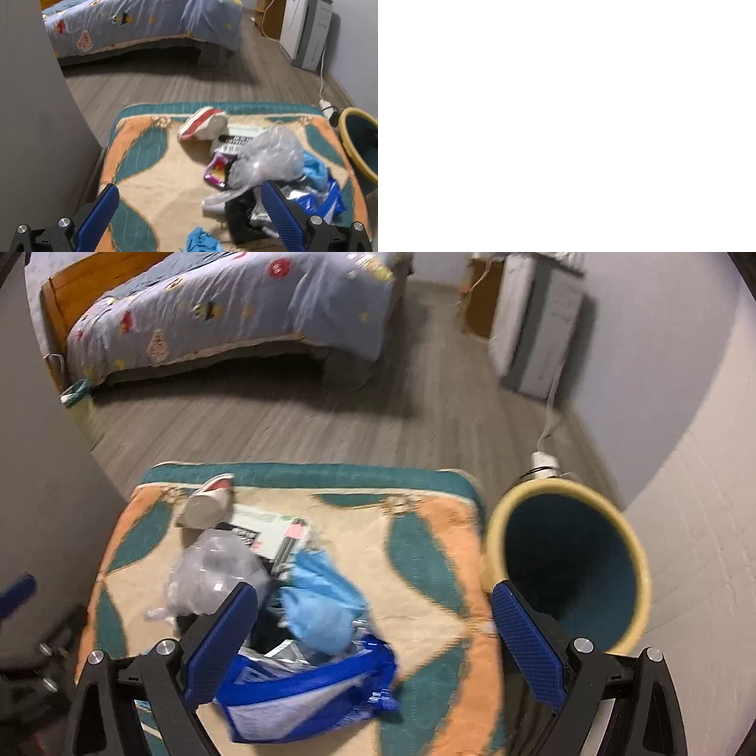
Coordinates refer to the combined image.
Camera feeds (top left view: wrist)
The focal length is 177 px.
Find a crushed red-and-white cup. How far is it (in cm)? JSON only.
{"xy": [205, 126], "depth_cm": 28.0}
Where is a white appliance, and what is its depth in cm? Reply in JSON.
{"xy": [305, 26], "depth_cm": 82.2}
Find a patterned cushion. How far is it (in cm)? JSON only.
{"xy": [139, 174], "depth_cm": 28.9}
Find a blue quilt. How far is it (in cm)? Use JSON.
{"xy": [148, 15], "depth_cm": 76.5}
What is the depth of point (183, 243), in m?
0.216
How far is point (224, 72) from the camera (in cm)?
95.5
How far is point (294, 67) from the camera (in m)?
1.058
